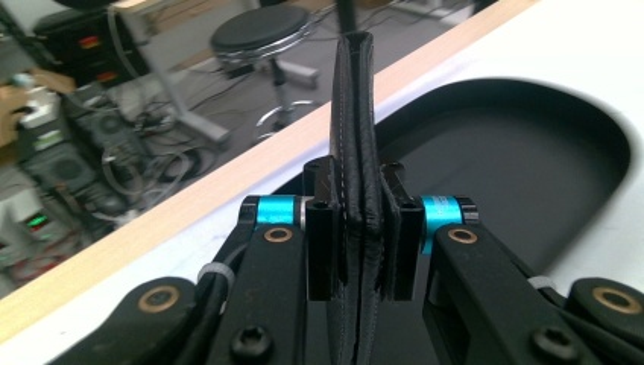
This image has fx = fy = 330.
Q: What is the distance between point (x=521, y=338) and the stool at (x=262, y=29), measured point to point? [cm]
A: About 104.5 cm.
Q: depth of the stool at (x=262, y=29)
[cm]
A: About 95.9 cm.
Q: In this image, is point (x=348, y=236) over 19 cm away from the camera?
A: No.
Q: Which one is less deep in the scene, point (x=521, y=338) or point (x=553, y=99)?
A: Point (x=521, y=338).
Q: What's the camera depth reading for point (x=524, y=37)? [cm]
A: About 38.7 cm.
Q: How far apart are point (x=553, y=99) and point (x=316, y=137) in real space, point to point? [cm]
A: About 21.2 cm.
Q: Checking: how far is point (x=271, y=219) from my camera right now? [cm]
A: About 8.8 cm.
